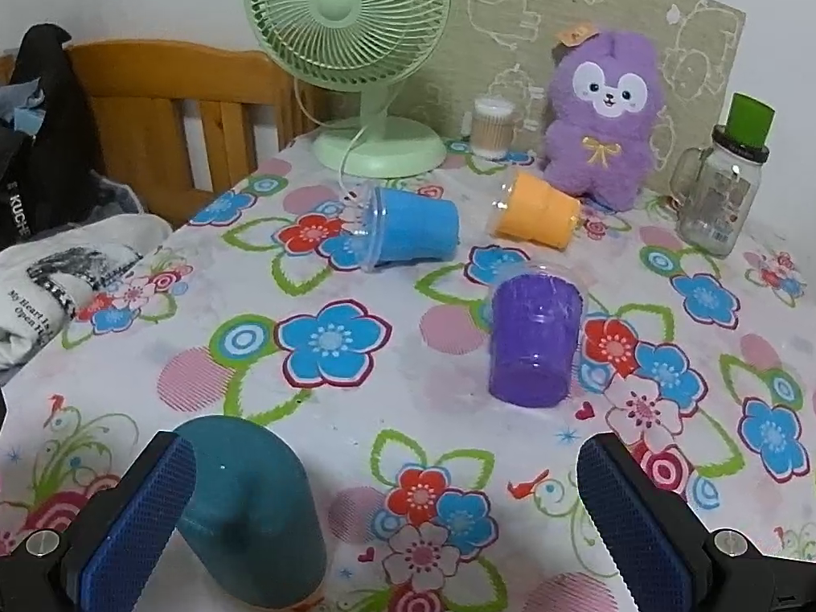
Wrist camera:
[request] If a robot used the purple plush toy's position as its estimate of where the green lid is, which way would that estimate be off in the image, right or left?
[reply] Left.
[request] With the least rotation, the arm should get the purple cup off the edge of the image. Should the camera yaw left or right?
[reply] Left.
[request] Would making a life-size cutout of the purple plush toy as large as the purple cup really is require scaling it up?
[reply] No.
[request] Would the camera flash's light be weaker by the time it reached the purple cup than at the purple plush toy?
[reply] No.
[request] If the image were wrongly displayed as its mirror image, which way would one look from the purple cup to find the green lid, right or left?
[reply] Left.
[request] Suppose a life-size photo of the purple cup is scaled to the real-world size of the purple plush toy. Does it get reduced?
[reply] No.
